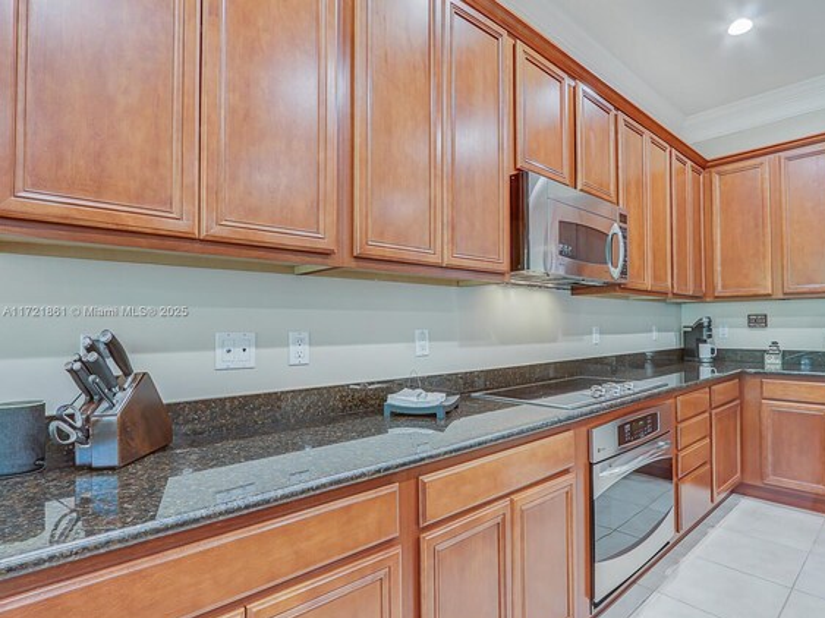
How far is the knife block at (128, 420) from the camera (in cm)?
109.0
